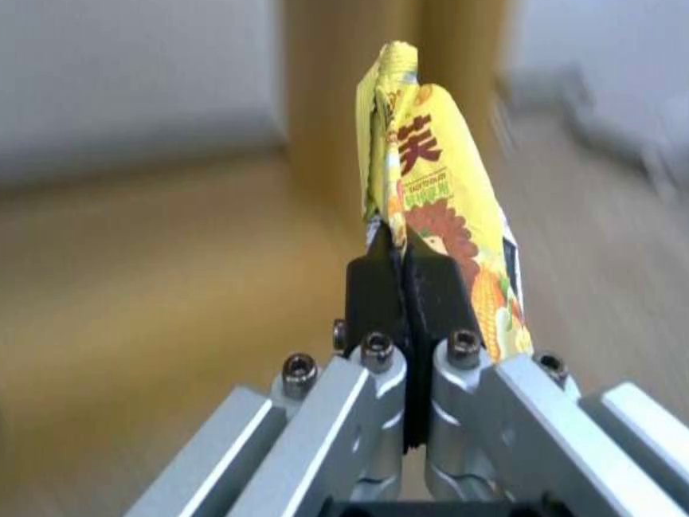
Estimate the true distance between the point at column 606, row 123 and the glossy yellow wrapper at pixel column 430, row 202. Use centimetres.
110.5 cm.
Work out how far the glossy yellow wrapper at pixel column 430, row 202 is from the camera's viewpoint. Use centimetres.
14.5 cm.
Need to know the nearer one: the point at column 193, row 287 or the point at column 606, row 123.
The point at column 193, row 287.
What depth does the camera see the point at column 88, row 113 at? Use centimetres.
80.7 cm.
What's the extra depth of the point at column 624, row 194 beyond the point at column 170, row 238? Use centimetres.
30.4 cm.
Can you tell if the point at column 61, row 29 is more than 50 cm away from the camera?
Yes.
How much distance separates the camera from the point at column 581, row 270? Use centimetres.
62.7 cm.
